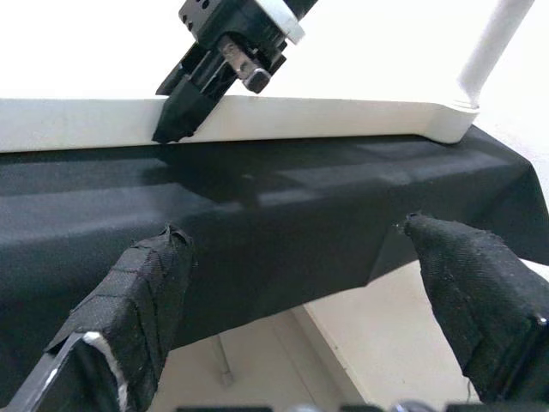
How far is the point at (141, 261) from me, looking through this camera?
79 mm.

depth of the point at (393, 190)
289 mm.

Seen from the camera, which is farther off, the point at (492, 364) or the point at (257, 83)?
The point at (257, 83).

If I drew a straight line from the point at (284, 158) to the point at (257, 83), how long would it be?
70 mm.

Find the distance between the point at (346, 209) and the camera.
267 mm.

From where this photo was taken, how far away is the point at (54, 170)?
206 mm.

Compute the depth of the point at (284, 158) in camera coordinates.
245 mm.

